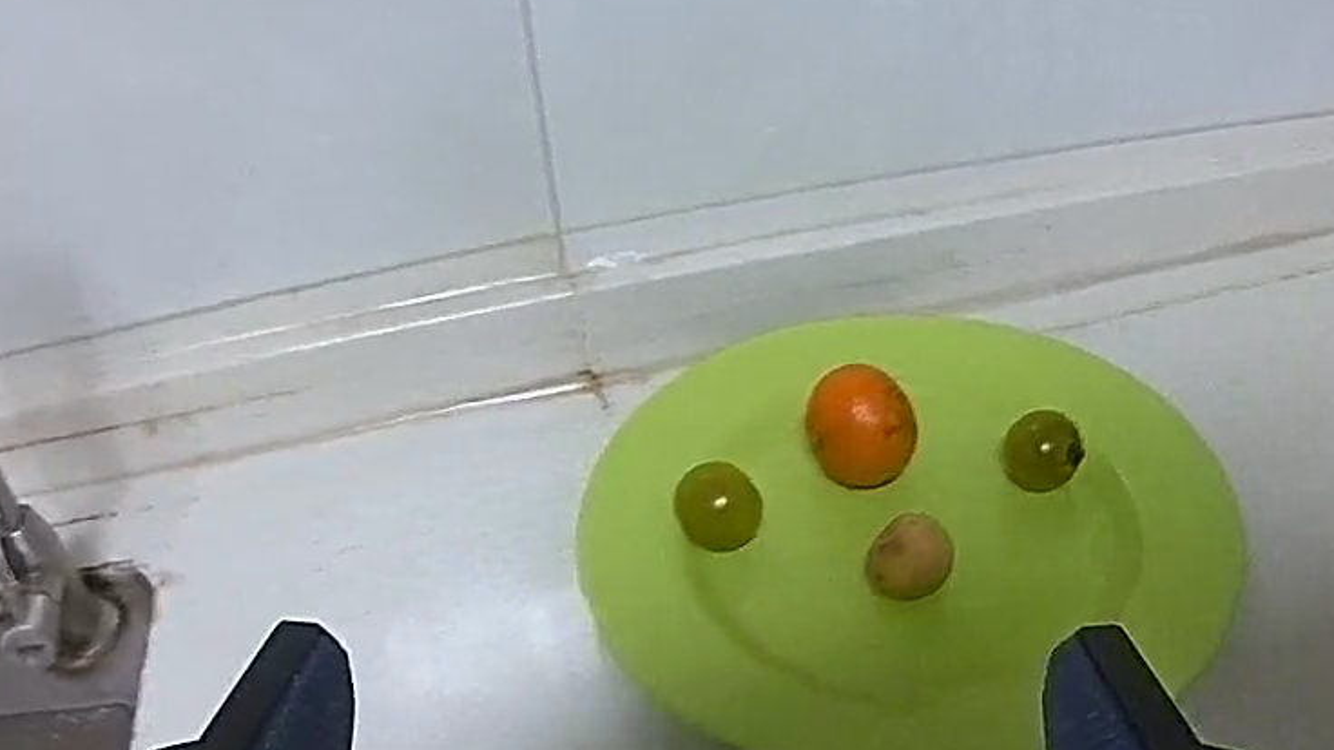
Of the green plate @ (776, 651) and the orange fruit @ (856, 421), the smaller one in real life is the orange fruit.
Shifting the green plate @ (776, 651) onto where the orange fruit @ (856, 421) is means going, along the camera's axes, 2.9 cm to the right, 6.8 cm up and 4.1 cm forward.
